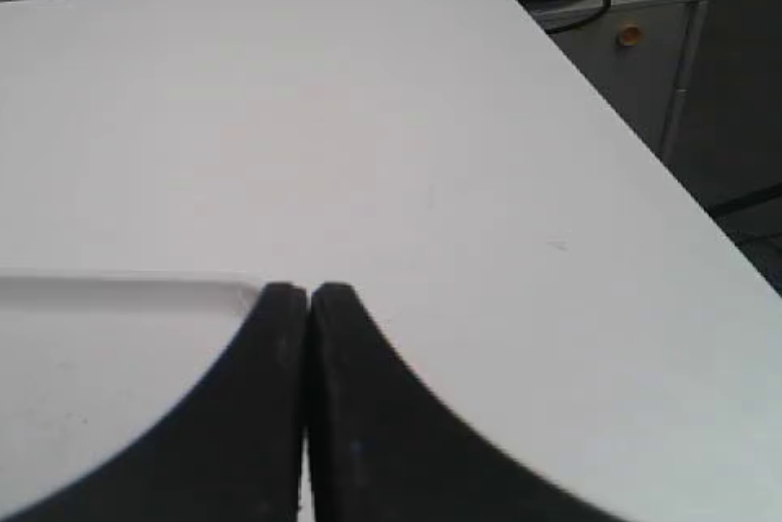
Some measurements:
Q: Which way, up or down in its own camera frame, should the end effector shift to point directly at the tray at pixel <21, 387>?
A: down
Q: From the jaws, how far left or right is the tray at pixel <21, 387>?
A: left: 11.4 centimetres
